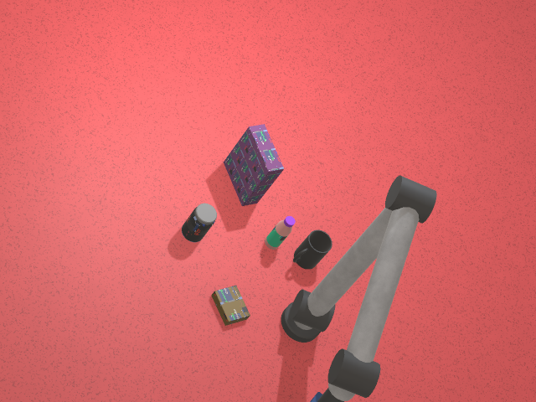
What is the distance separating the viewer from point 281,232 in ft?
14.37

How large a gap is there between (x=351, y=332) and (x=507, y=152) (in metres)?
0.98

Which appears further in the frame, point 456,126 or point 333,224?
point 456,126

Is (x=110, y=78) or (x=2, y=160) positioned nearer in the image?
(x=2, y=160)

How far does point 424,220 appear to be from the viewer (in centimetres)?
382.5

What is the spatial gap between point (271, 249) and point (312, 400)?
0.74 metres

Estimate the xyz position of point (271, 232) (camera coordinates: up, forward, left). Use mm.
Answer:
(-92, 4421, -11)

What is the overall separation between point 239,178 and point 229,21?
0.62 meters

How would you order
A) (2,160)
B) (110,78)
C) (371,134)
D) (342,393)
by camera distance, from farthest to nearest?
(371,134) → (110,78) → (2,160) → (342,393)

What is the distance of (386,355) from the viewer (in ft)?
14.54

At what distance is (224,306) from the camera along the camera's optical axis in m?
4.26

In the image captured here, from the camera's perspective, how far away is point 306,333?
4319 mm

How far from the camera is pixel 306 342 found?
434.0 cm

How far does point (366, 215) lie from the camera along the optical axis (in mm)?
4659

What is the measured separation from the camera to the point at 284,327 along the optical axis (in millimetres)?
4327

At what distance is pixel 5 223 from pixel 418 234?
1306 millimetres

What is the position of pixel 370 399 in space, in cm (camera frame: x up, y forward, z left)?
(-56.8, 433.5, -29.3)
